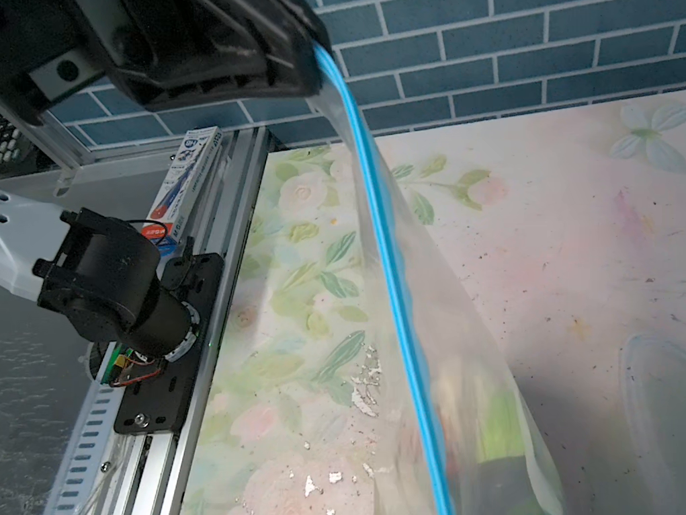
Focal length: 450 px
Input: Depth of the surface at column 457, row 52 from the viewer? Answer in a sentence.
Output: In this image, the depth of the surface at column 457, row 52 is roughly 22.6 in.
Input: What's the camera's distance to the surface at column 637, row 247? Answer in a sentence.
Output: The estimated depth of the surface at column 637, row 247 from the camera is 16.0 in.
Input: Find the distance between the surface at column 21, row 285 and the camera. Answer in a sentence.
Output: The estimated depth of the surface at column 21, row 285 from the camera is 16.4 in.
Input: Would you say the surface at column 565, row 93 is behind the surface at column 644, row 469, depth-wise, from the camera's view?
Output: yes
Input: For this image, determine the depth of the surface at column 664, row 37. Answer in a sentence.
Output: The camera sees the surface at column 664, row 37 at a depth of 20.0 in.
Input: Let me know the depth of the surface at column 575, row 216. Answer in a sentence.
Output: From the viewpoint of this photo, the surface at column 575, row 216 is 17.8 in away.
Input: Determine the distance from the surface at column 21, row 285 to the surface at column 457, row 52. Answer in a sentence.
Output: The vector from the surface at column 21, row 285 to the surface at column 457, row 52 has a length of 19.2 in.
